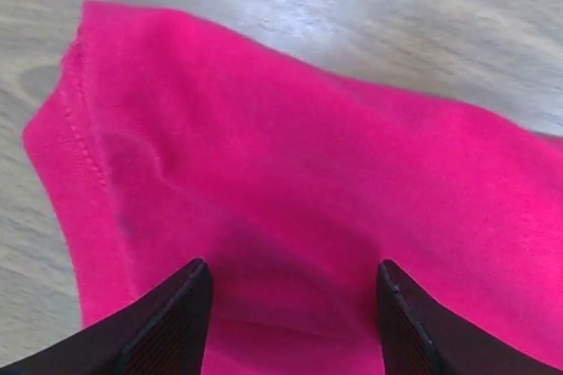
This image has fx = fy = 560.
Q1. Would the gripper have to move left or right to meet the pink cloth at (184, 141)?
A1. Left.

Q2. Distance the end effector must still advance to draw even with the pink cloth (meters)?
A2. 0.027 m.

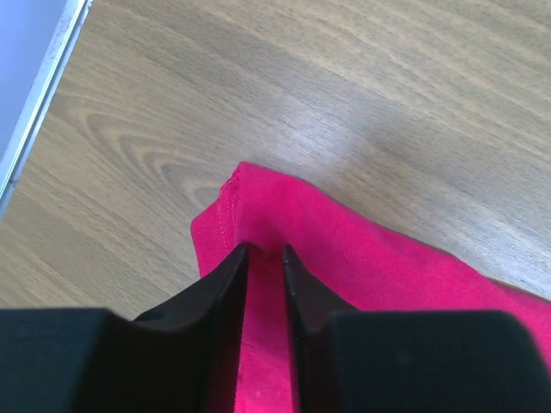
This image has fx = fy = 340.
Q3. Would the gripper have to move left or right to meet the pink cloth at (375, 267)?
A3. Right.

